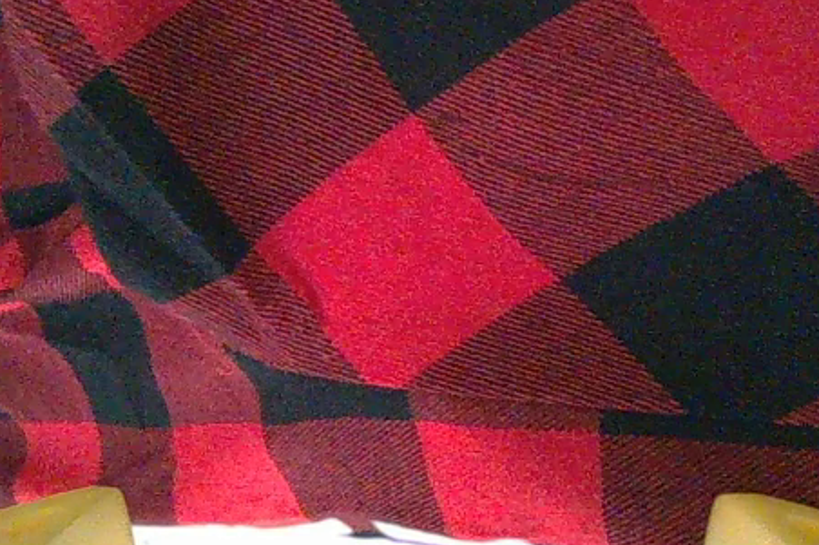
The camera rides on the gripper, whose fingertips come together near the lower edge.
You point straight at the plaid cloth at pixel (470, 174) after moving 8 millimetres right and 34 millimetres up.
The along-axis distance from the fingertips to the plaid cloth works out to 45 millimetres.
